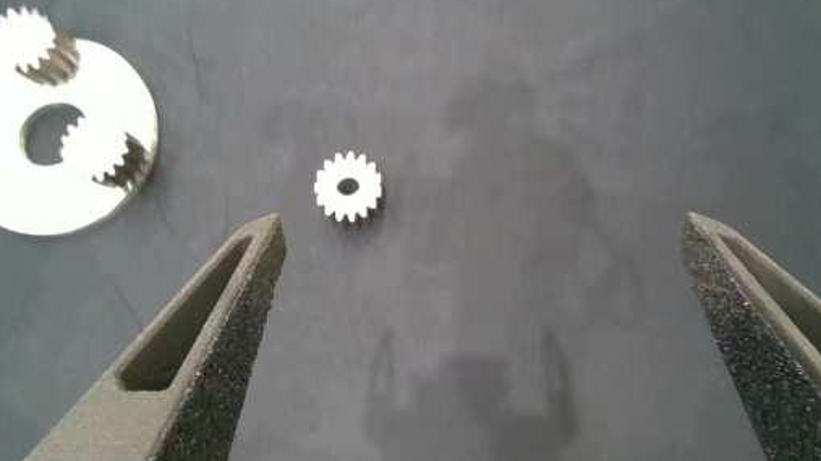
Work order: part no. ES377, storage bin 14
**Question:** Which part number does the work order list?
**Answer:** ES377

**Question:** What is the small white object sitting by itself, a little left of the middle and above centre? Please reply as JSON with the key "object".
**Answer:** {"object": "gear"}

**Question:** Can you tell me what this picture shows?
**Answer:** A white toothed gear lies on a dark grey surface between two gripper jaws, with a white ring-shaped disc and two more gears at the upper left.

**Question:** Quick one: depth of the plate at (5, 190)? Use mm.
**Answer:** approx. 352 millimeters

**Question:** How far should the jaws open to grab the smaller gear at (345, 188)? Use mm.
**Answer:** approx. 42 millimeters

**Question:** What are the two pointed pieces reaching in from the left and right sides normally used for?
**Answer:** Gripping and picking up objects

